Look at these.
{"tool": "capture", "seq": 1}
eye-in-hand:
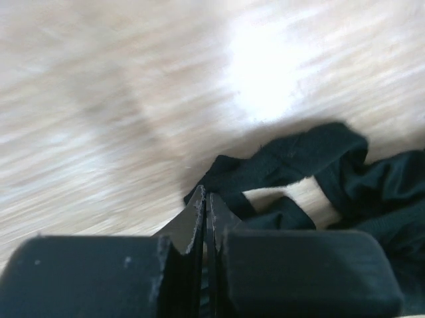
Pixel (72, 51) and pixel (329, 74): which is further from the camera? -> pixel (329, 74)
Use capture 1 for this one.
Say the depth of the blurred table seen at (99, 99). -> I'd say 5.4 in.
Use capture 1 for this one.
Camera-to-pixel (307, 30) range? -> Somewhere near 5.6 in.
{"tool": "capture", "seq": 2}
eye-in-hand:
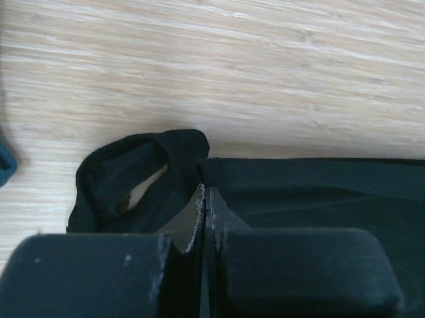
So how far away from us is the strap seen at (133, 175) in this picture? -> The strap seen at (133, 175) sits about 8.5 in away.
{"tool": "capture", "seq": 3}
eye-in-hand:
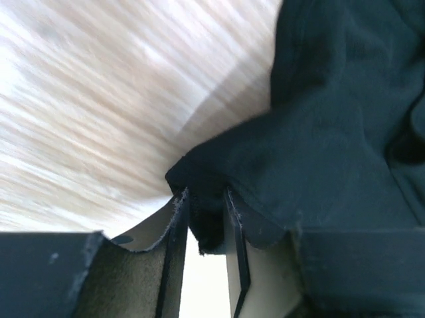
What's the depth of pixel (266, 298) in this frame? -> It's 2.2 in away.
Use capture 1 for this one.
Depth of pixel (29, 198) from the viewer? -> Estimated at 6.0 in.
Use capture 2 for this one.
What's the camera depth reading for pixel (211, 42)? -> Its depth is about 8.9 in.
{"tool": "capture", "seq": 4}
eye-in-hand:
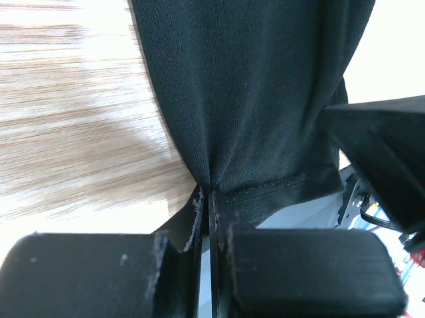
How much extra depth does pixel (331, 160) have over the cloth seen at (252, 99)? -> Looks like 2.7 in.
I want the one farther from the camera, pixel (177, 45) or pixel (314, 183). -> pixel (314, 183)
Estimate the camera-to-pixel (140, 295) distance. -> That's 1.2 in.
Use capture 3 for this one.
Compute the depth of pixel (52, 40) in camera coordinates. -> About 4.1 in.
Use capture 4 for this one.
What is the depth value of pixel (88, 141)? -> About 4.0 in from the camera.
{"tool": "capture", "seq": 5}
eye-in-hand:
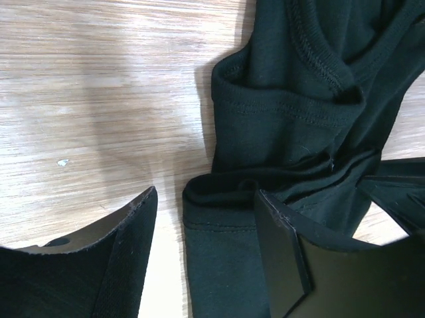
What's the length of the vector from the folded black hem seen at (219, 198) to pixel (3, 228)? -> Around 4.5 in.
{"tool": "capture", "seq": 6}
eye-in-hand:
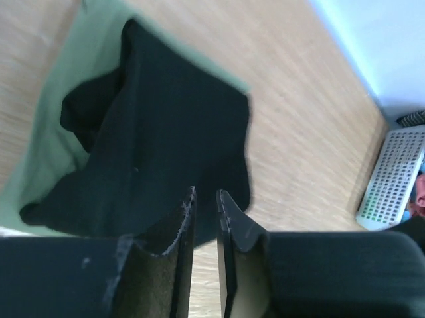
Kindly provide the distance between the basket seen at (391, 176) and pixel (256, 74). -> approx 19.3 in
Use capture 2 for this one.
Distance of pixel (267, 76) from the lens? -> About 9.5 in.
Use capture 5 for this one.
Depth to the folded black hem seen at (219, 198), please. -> About 6.2 in from the camera.
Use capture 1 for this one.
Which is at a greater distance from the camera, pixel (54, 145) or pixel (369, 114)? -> Pixel (369, 114) lies farther out.
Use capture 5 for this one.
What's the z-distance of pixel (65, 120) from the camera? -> About 4.9 in.
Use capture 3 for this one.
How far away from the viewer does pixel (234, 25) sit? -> I'd estimate 5.0 in.
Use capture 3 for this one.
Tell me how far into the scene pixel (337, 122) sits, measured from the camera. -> Pixel (337, 122) sits about 6.7 in away.
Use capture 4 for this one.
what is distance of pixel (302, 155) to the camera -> Somewhere near 7.4 in.
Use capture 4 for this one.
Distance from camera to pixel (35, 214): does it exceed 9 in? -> No.
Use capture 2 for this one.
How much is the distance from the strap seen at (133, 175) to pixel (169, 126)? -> About 2.0 in apart.
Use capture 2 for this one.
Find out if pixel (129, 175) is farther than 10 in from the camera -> No.
